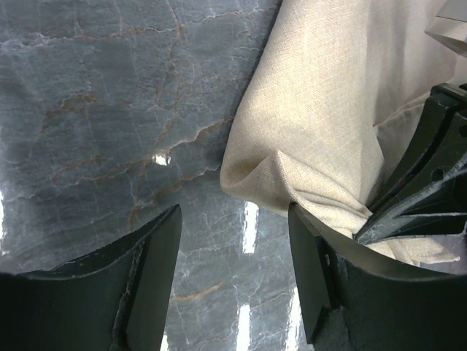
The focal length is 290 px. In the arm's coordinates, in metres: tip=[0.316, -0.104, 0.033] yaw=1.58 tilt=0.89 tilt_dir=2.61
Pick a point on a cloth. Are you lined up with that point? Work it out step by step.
Cloth: at (330, 111)
Going straight down, the gripper lands at: (211, 202)
Offset right in the picture ≈ 0.090 m
Offset up in the picture ≈ 0.056 m
Picture right, in the arm's axes = (cos(yaw), sin(yaw)) = (cos(1.58), sin(1.58)) = (-0.009, 1.000)
Picture up, in the arm's axes = (-sin(yaw), cos(yaw)) = (-1.000, -0.009)
Move = offset right * picture right + offset up * picture up = 0.090 * (-0.009, 1.000) + 0.056 * (-1.000, -0.009) = (-0.057, 0.089) m
Target = tip + move = (0.316, -0.104) + (-0.057, 0.089) = (0.259, -0.015) m
Length of the move = sqrt((-0.057)^2 + 0.089^2) = 0.106 m
Lined up (within 0.02 m)? 0.106 >= 0.02, so no
